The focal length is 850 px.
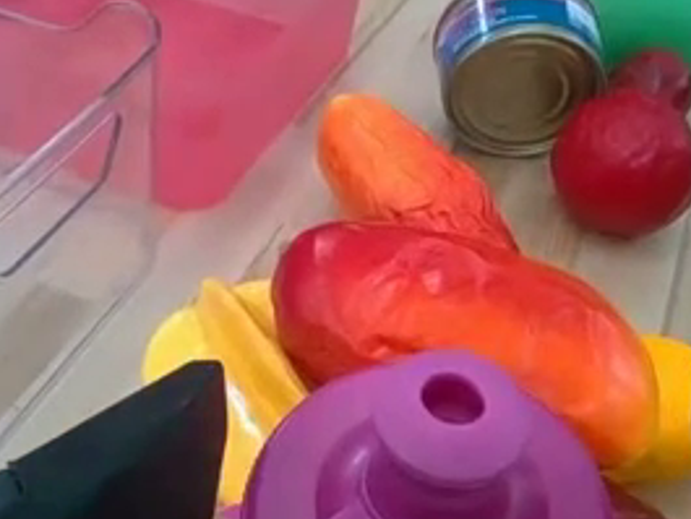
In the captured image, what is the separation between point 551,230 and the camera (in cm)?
39.8

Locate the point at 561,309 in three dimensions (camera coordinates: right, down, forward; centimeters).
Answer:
(6.1, 1.4, 23.4)

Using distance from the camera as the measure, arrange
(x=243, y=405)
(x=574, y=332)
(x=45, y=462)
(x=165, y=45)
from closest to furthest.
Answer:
(x=45, y=462), (x=574, y=332), (x=243, y=405), (x=165, y=45)

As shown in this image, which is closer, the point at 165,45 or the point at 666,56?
the point at 666,56

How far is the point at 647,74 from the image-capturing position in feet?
1.40

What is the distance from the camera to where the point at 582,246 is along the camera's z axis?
0.39 metres

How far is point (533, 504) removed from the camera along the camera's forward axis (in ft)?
0.32

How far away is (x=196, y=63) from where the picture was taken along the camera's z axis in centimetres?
48.1

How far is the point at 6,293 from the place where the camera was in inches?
14.05

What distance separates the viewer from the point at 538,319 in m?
0.23

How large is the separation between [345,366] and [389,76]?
0.28 meters

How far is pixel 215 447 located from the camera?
102mm

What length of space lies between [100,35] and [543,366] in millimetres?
223

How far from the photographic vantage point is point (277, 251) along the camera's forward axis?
38.2 cm

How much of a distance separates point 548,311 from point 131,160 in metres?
0.17

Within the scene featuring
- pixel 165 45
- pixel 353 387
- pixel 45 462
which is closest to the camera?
pixel 45 462

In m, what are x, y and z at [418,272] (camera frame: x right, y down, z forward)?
(0.021, 0.004, 0.235)

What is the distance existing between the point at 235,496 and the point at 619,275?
21.4cm

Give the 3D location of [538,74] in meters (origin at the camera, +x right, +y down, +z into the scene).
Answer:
(0.093, -0.088, 0.398)

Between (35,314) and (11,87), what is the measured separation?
0.351 feet

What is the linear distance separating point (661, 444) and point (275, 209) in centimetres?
20.4

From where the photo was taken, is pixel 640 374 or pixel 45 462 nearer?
pixel 45 462

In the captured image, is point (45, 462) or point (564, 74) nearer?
point (45, 462)
